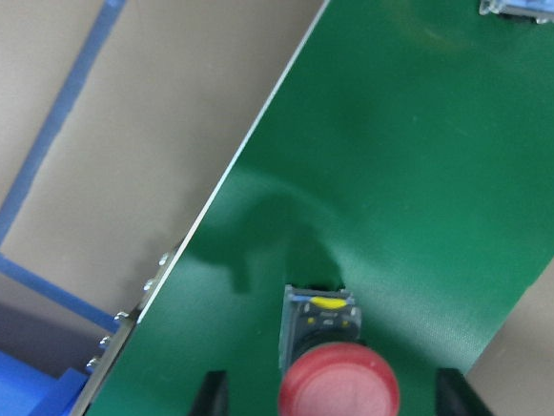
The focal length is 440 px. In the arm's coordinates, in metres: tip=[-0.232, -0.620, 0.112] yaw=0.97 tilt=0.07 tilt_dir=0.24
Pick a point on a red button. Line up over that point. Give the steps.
Red button: at (338, 400)
Spot straight below the gripper: (329, 389)
Error right in the image ≈ 0.002 m
Error up in the image ≈ 0.005 m (measured parallel to the ground, though from here the point appears below the landing spot)
Image right, in the arm's axes = (cos(yaw), sin(yaw)) = (cos(0.97), sin(0.97)) = (0.565, 0.825)
Image up, in the arm's axes = (-sin(yaw), cos(yaw)) = (-0.825, 0.565)
Move = error right × image right + error up × image up = 0.002 × (0.565, 0.825) + 0.005 × (-0.825, 0.565) = (-0.003, 0.004) m
New position = tip + move = (-0.232, -0.620) + (-0.003, 0.004) = (-0.235, -0.616) m
Length of the move = √((-0.003)² + 0.004²) = 0.005 m
Lined up before moving (within 0.02 m)? 0.005 < 0.02, so yes
